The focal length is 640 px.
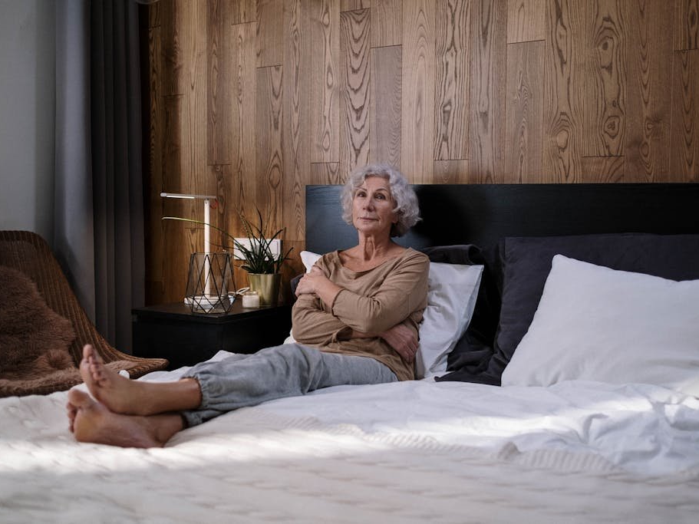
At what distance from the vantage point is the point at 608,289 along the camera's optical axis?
1.78 m

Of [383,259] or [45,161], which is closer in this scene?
[383,259]

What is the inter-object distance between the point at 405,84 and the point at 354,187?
596 mm

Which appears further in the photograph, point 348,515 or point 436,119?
point 436,119

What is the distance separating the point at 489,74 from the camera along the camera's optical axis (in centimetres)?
256

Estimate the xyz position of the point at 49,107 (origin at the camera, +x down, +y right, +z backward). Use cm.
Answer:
(-73, -142, -308)

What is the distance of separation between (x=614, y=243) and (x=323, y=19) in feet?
5.54

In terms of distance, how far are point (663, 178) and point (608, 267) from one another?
1.76 ft

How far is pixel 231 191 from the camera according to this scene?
323 cm

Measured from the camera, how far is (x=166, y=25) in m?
3.35

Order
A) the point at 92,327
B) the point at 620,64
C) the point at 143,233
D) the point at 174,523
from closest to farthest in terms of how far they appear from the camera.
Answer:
the point at 174,523 → the point at 620,64 → the point at 92,327 → the point at 143,233

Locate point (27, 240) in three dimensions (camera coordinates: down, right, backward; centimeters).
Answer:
(-9, -140, -282)

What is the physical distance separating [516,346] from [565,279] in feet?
0.88

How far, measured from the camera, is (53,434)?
1323mm

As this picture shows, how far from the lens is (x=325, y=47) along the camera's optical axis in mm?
2938

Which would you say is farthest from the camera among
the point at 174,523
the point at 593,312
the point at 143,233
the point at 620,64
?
the point at 143,233

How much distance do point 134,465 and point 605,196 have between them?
5.92 ft

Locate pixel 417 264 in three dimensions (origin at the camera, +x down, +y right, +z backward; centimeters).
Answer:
(1, 23, -221)

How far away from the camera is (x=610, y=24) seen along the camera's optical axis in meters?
2.32

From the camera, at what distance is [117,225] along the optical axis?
3240 millimetres

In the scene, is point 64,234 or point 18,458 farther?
point 64,234

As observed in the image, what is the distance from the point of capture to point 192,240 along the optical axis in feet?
11.1

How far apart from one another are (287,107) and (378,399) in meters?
1.83
